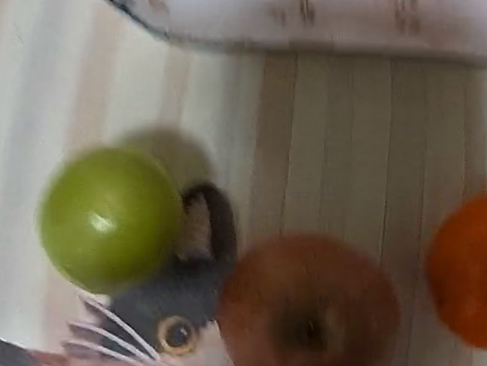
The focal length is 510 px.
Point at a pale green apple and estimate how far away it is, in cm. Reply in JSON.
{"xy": [109, 220], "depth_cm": 15.8}
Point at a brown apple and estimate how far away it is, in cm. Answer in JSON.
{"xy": [307, 311], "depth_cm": 15.2}
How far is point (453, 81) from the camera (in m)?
0.22
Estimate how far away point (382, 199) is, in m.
0.21
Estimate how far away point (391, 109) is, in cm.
21.8
